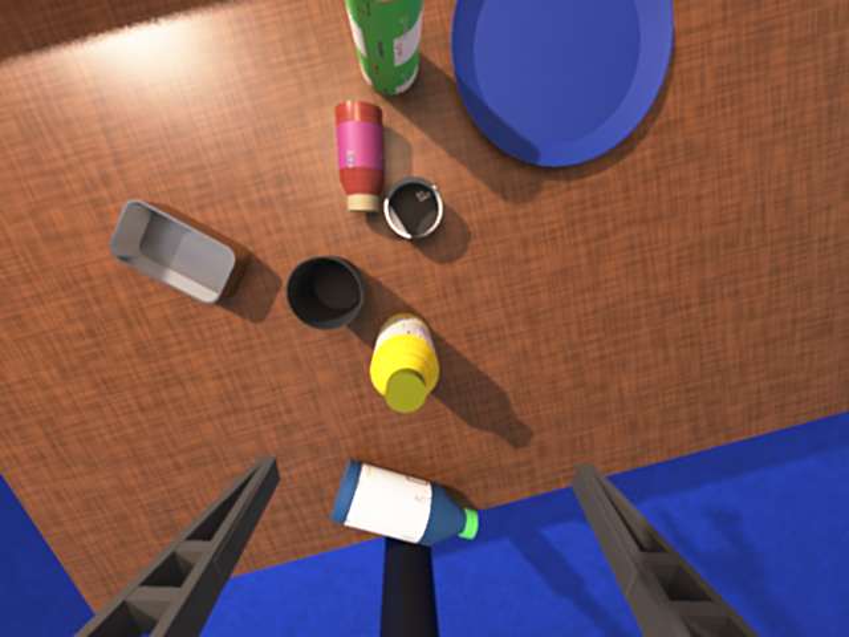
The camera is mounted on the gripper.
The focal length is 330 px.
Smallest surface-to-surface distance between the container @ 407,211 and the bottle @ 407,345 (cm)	8 cm
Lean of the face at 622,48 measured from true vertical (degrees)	90 deg
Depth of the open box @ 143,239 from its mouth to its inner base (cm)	3 cm
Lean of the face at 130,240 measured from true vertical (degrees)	0 deg
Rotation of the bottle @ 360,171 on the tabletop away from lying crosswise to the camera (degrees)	89 deg
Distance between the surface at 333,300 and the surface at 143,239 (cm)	19 cm
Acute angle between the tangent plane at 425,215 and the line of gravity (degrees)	90 deg
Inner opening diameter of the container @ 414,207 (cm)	5 cm
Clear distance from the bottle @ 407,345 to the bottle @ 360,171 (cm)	11 cm
